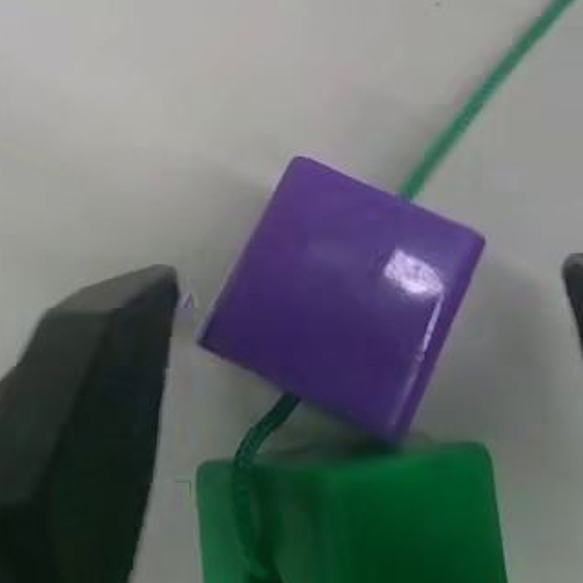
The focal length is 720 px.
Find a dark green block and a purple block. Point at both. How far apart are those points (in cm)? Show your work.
Dark green block: pixel (356, 549), depth ≈ 7.8 cm
Purple block: pixel (345, 294), depth ≈ 9.5 cm
Offset across the image ≈ 2.6 cm
Depth offset = 9.5 - 7.8 = 1.7 cm
Total distance = sqrt(offset across the image^2 + depth offset^2) = sqrt(2.6^2 + 1.7^2) = 3.1 cm
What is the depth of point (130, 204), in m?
0.12
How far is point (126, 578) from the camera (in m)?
0.08
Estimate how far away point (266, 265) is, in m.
0.10
